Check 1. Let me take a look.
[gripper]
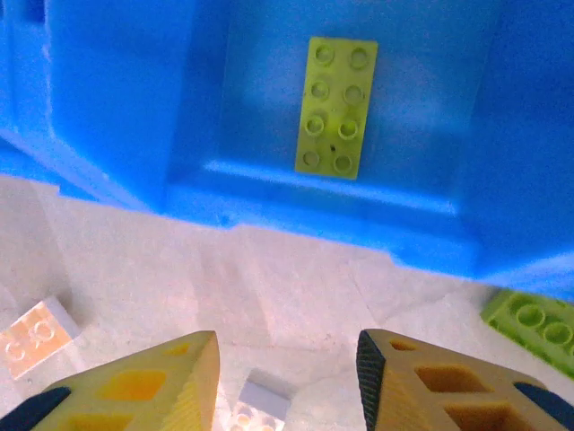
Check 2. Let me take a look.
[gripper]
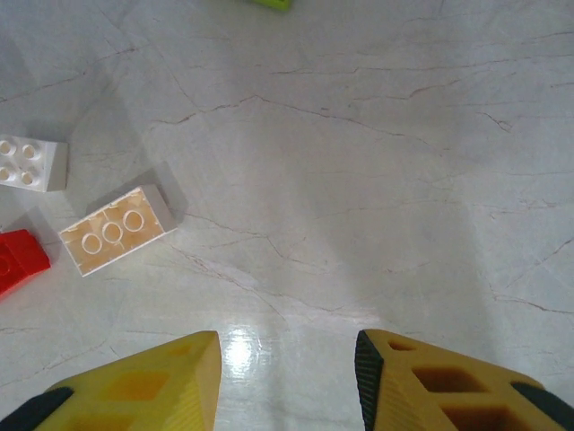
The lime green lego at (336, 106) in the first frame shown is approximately 3.1cm in width.
